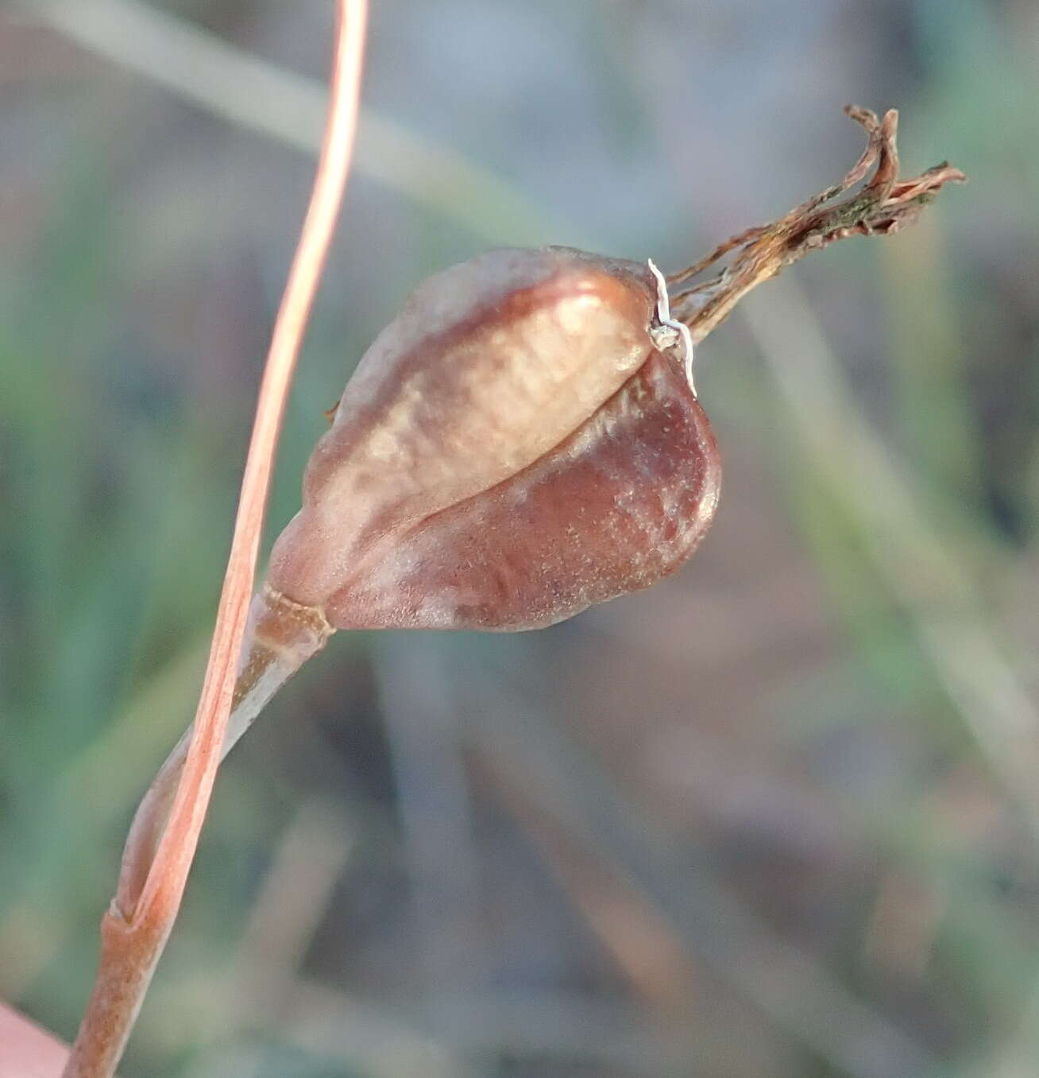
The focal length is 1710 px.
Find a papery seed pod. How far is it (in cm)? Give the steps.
Location: (504, 455)
Endpoints: (294, 600), (656, 348)
Apparent size = √((656 - 294)² + (600 - 348)²) = 441 px
True size ≈ 1.2 cm
Depth = focal length · true size / apparent size = 1710 · 1.2 / 441 = 4.7 cm
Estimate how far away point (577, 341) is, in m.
0.04
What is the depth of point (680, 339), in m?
0.05
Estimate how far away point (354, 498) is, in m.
0.05
